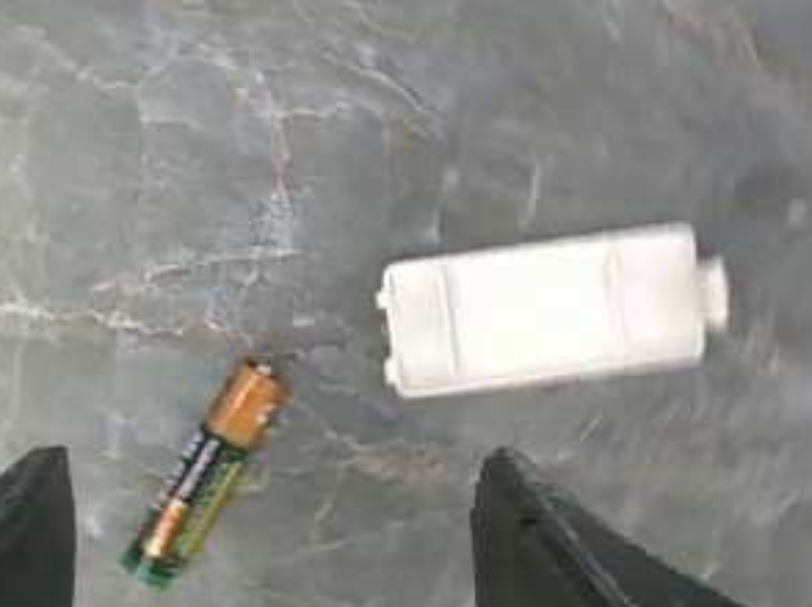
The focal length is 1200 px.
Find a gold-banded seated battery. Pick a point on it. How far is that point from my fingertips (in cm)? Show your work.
Where the fingertips would meet: at (273, 470), depth ≈ 15.0 cm
Gold-banded seated battery: at (216, 453), depth ≈ 21.1 cm
Ahead = object depth − fingertip depth = 21.1 − 15.0 = 6.1 cm
Right of the fingertips ≈ -1.1 cm
Down from the fingertips ≈ 0.4 cm
Distance = √(ahead² + right² + down²) = √(6.1² + (-1.1)² + 0.4²) = 6.2 cm
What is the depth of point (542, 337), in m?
0.212
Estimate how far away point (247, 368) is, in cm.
20.9
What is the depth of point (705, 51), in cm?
21.0
